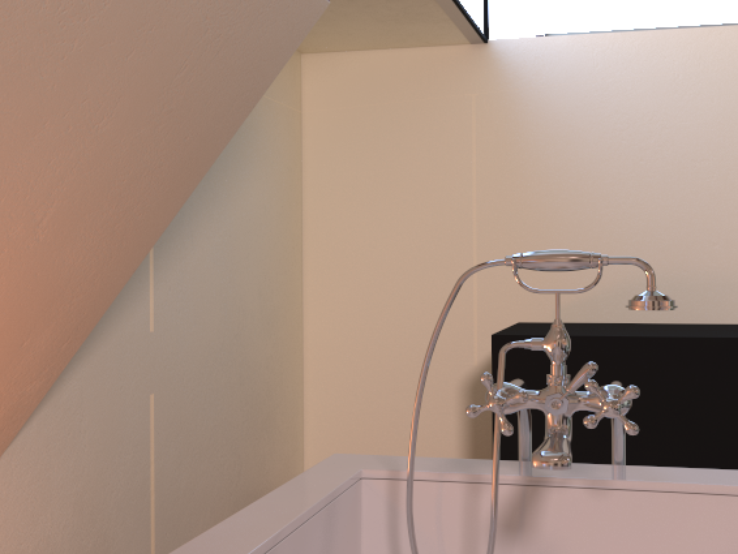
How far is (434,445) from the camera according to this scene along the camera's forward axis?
4872 millimetres

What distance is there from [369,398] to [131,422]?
5.75 ft

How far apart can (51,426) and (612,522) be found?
1.57m

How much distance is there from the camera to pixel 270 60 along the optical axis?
238cm

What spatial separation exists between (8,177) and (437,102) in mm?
3214

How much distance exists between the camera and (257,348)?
4.40 meters

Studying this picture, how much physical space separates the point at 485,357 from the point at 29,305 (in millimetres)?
2857

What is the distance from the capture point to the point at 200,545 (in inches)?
55.4

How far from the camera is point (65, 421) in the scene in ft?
9.64

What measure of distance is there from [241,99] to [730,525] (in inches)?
49.5

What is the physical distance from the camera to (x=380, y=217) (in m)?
4.90

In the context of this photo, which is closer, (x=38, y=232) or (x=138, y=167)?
(x=38, y=232)

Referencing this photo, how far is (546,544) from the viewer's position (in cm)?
185

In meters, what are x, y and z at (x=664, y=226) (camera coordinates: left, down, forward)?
(-1.17, -0.20, 4.63)

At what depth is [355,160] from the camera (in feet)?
16.2

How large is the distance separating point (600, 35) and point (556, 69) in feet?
0.72

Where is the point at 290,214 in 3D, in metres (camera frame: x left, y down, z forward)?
(0.33, -0.26, 4.81)

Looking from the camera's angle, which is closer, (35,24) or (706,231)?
(35,24)

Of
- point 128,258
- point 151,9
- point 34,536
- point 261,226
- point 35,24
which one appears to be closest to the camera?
point 35,24

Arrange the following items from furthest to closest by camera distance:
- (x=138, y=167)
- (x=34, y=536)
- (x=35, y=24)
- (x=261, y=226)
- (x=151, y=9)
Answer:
(x=261, y=226), (x=34, y=536), (x=138, y=167), (x=151, y=9), (x=35, y=24)

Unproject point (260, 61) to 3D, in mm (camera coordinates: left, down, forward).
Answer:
(222, -438, 2336)

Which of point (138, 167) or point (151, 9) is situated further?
point (138, 167)

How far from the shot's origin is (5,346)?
2234 millimetres
